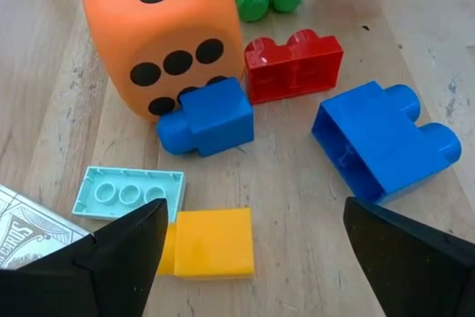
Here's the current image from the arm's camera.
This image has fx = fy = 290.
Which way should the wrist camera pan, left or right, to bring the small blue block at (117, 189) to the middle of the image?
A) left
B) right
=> A
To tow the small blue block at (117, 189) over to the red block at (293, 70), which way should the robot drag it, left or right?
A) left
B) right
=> B
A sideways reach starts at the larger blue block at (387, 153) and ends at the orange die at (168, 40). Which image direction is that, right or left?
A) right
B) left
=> B
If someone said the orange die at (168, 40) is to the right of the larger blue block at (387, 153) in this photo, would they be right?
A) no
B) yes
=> A
